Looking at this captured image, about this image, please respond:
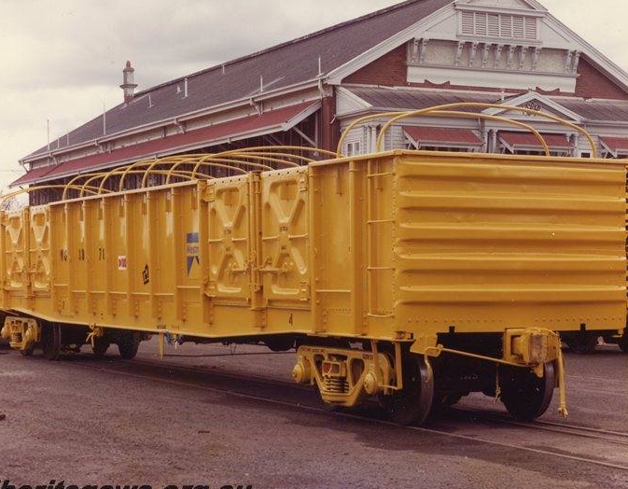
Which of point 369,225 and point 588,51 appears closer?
point 369,225

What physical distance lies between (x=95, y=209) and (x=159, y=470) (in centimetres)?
966

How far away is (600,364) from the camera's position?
19209 mm

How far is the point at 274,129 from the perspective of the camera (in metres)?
32.1

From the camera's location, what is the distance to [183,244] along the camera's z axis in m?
15.5

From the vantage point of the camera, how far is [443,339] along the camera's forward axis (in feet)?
38.7

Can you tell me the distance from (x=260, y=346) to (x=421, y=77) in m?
13.6

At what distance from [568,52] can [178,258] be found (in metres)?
24.4

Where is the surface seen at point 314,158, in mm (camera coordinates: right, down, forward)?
(27, -2547, 32859)

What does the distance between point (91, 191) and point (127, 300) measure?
10.7 metres

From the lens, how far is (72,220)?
1927cm

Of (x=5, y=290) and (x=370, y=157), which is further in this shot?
(x=5, y=290)

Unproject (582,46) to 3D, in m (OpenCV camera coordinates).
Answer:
(8.89, -6.56, 36.92)

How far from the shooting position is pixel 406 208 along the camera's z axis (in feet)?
37.0

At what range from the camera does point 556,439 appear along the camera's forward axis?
11072 mm

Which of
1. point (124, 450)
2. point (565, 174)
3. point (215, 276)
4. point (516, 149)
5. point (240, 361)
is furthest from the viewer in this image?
point (516, 149)

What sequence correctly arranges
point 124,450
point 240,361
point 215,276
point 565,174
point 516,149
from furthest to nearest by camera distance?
1. point 516,149
2. point 240,361
3. point 215,276
4. point 565,174
5. point 124,450

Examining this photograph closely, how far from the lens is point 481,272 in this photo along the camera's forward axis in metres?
11.6

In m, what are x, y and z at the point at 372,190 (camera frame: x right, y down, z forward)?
(0.62, -0.56, 11.68)

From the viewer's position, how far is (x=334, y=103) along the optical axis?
32572 mm

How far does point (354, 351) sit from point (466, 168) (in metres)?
2.31

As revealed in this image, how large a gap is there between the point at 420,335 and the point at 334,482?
9.05 feet
